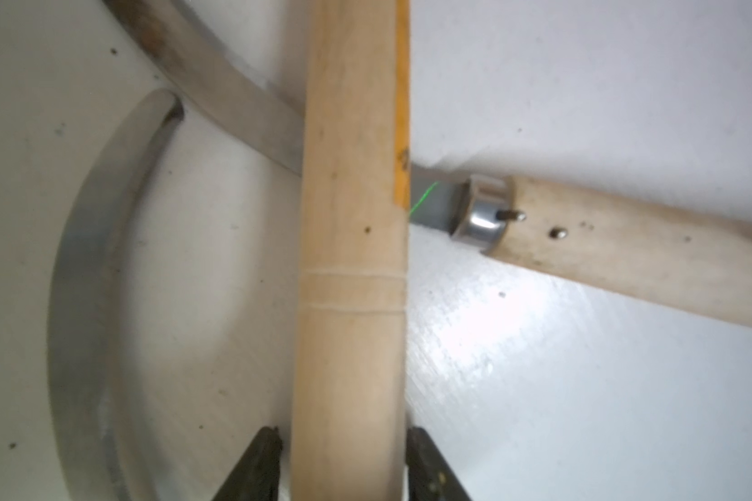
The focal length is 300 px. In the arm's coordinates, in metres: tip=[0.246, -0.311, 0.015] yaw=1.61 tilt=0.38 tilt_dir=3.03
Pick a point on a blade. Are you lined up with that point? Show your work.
Blade: pixel (213, 76)
Where the gripper would land: (344, 439)
Offset right in the image ≈ -0.034 m
Offset up in the image ≈ 0.100 m
Image right, in the arm's axes = (cos(yaw), sin(yaw)) = (cos(1.61), sin(1.61)) = (-0.039, 0.999)
Image up, in the arm's axes = (-sin(yaw), cos(yaw)) = (-0.999, -0.039)
Move = offset right × image right + offset up × image up = -0.034 × (-0.039, 0.999) + 0.100 × (-0.999, -0.039) = (-0.099, -0.038) m
Goal = tip + move = (0.246, -0.311) + (-0.099, -0.038) = (0.147, -0.349) m
Distance to move = √((-0.099)² + (-0.038)²) = 0.106 m
Lined up (within 0.02 m)? 0.106 ≥ 0.02, so no
